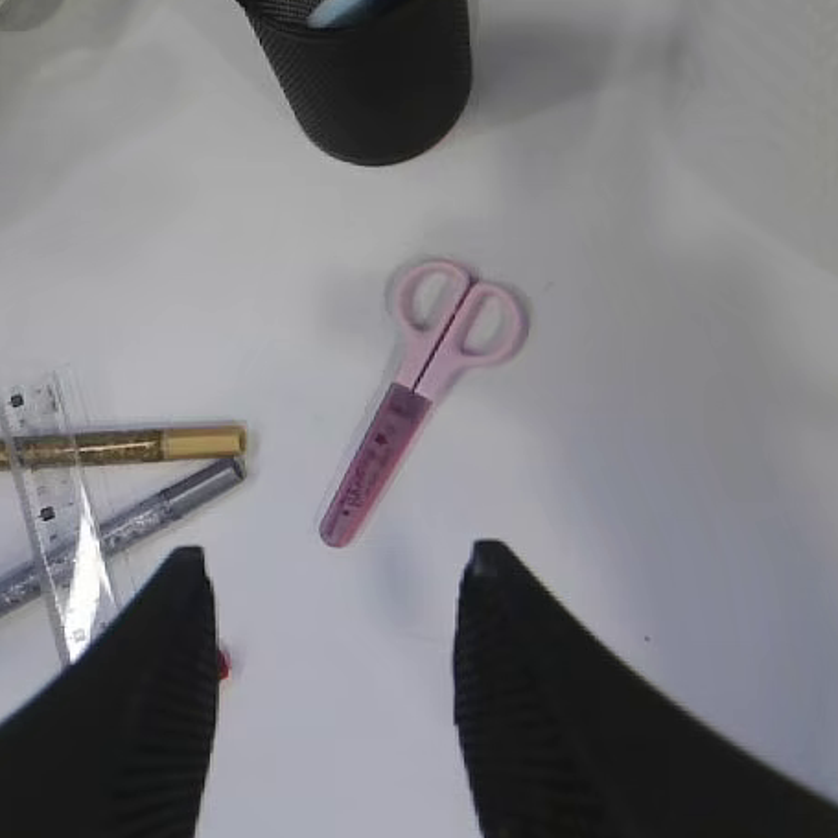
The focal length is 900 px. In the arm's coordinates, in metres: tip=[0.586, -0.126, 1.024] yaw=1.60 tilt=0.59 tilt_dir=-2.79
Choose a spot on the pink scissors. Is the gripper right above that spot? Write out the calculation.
Pink scissors: at (419, 396)
Where the gripper would land: (445, 522)
Error right in the picture ≈ -0.010 m
Error up in the picture ≈ 0.049 m
Picture right, in the arm's axes = (cos(yaw), sin(yaw)) = (cos(1.60), sin(1.60)) = (-0.029, 1.000)
Picture up, in the arm's axes = (-sin(yaw), cos(yaw)) = (-1.000, -0.029)
Move = error right * picture right + error up * picture up = -0.010 * (-0.029, 1.000) + 0.049 * (-1.000, -0.029) = (-0.049, -0.011) m
New position = tip + move = (0.586, -0.126) + (-0.049, -0.011) = (0.537, -0.137) m
Distance to move = sqrt((-0.049)^2 + (-0.011)^2) = 0.050 m
Lined up (within 0.02 m)? 0.050 >= 0.02, so no
